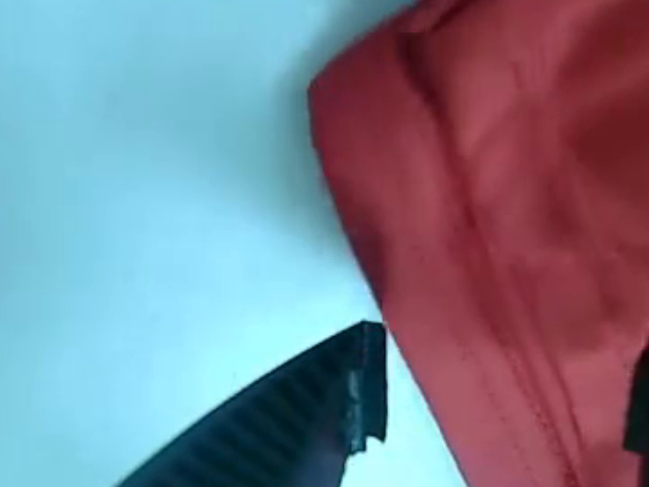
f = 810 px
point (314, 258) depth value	0.134 m
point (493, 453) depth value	0.142 m
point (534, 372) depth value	0.135 m
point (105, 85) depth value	0.127 m
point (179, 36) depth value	0.123 m
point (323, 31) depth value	0.120 m
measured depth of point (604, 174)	0.122 m
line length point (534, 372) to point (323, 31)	0.066 m
